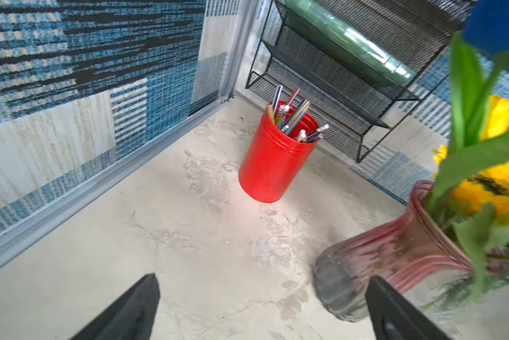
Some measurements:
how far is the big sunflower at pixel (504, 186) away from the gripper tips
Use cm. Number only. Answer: 23.0
